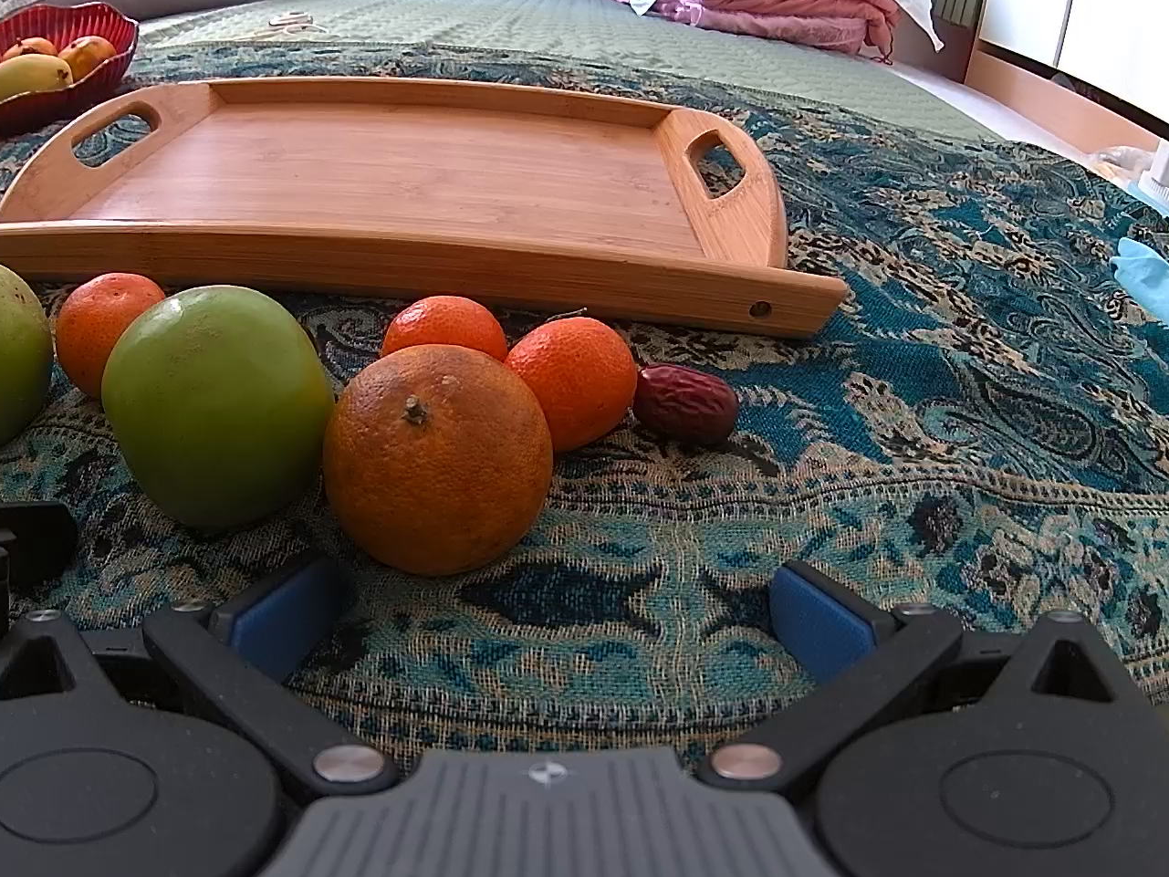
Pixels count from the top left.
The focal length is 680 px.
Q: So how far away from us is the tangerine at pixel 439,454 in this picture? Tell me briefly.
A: Close to 13.2 cm.
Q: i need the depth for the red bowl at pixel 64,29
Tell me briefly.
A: About 49.5 cm.
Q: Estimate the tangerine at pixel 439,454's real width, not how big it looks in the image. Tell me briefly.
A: Approximately 4.8 cm.
